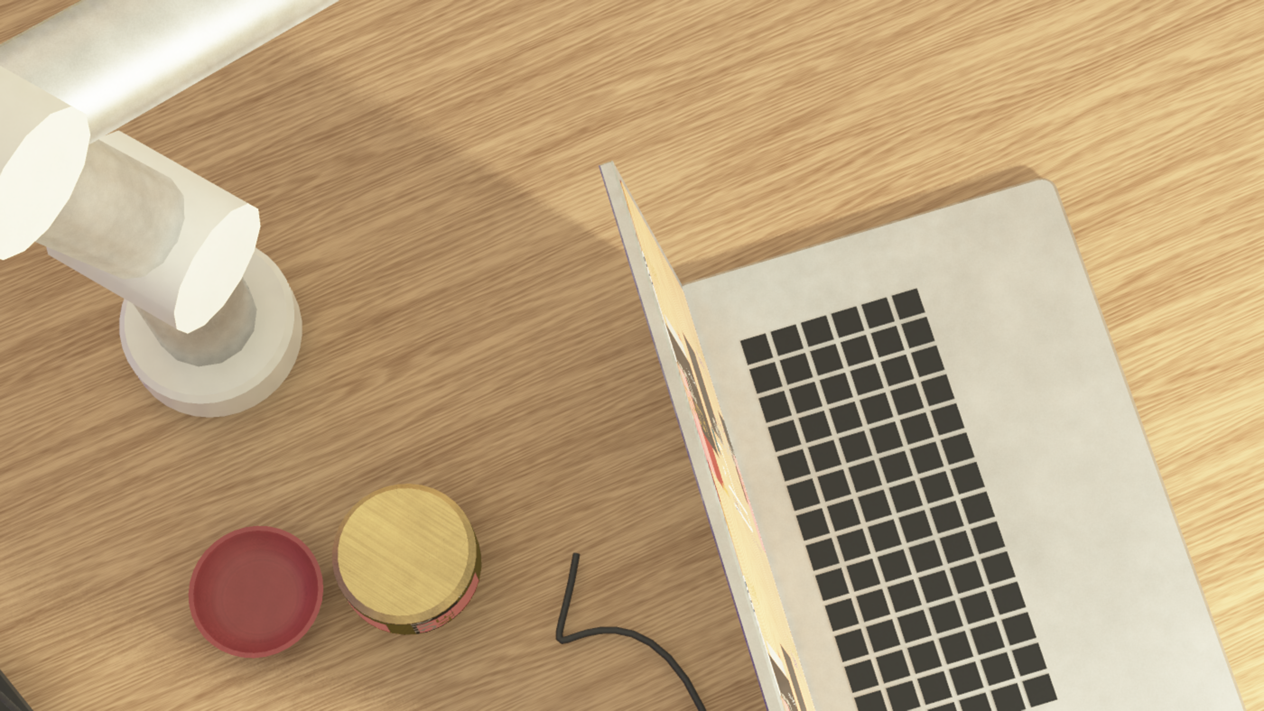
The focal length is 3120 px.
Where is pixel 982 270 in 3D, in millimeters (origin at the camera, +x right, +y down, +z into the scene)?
(211, -51, 1872)

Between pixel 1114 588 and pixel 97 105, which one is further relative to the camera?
pixel 1114 588

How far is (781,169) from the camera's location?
191.6cm

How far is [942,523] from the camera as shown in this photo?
1.823 m

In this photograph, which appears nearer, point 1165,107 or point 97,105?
point 97,105

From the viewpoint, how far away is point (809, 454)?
6.048ft

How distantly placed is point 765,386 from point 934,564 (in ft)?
0.484

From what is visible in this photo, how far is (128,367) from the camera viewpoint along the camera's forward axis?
1906mm

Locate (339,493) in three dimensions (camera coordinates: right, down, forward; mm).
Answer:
(-176, 83, 1870)

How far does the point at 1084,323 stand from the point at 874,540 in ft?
0.602

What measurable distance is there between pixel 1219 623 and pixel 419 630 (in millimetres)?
465

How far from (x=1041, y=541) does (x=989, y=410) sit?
0.086 m

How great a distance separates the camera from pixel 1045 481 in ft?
5.996

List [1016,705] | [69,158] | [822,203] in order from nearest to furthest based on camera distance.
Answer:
[69,158] < [1016,705] < [822,203]

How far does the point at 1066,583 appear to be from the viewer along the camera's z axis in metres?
1.807

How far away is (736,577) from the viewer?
1601 mm

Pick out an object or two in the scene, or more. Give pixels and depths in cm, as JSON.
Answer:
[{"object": "laptop", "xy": [931, 469], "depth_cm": 183.4}]

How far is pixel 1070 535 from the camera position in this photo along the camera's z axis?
181.6 cm
